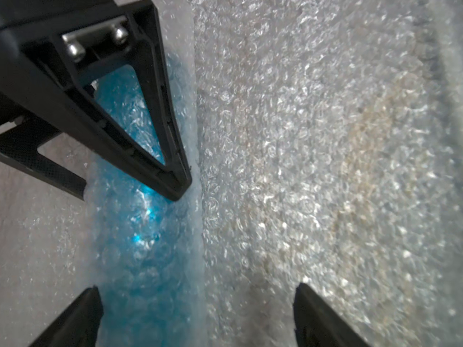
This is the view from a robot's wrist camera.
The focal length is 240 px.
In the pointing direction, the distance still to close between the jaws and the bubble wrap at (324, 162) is 6.2 cm.
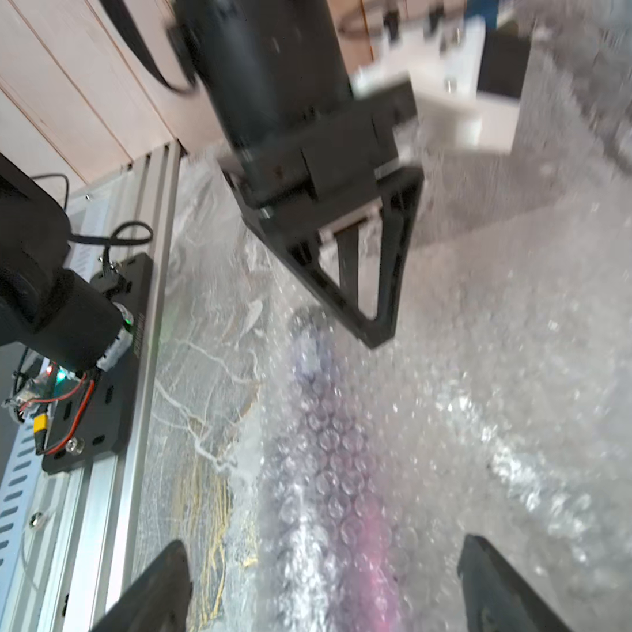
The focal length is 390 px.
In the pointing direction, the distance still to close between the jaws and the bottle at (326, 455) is 11.1 cm.
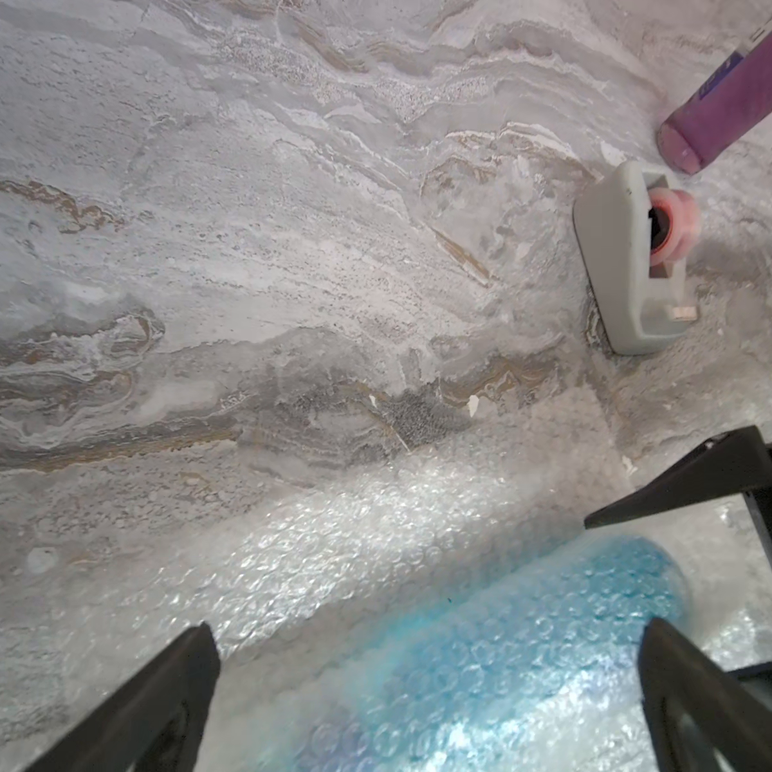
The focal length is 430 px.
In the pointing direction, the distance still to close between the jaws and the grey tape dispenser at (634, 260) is 23.1 cm.
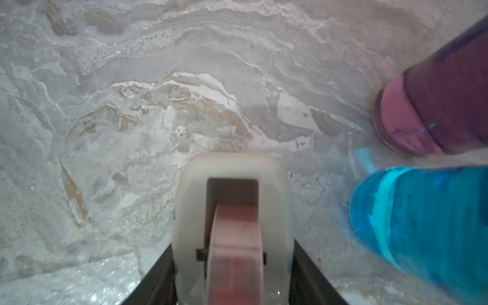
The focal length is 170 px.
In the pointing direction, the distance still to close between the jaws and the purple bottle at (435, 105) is 2.1 cm.
